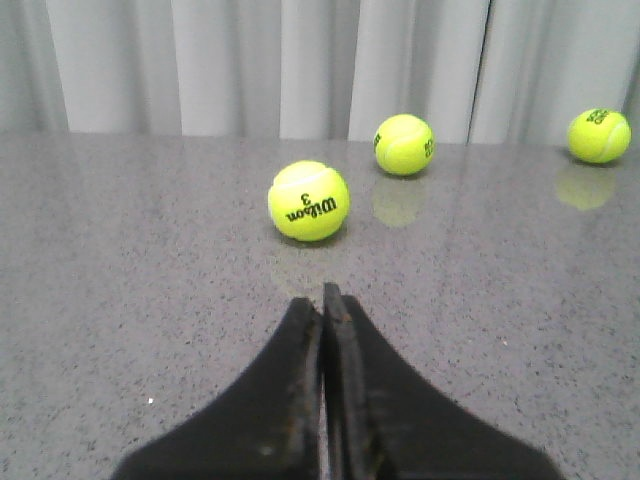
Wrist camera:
The estimated depth of the tennis ball seen at (307, 197) from the camera is forty centimetres.
The real-world width of the tennis ball seen at (307, 197) is close to seven centimetres.
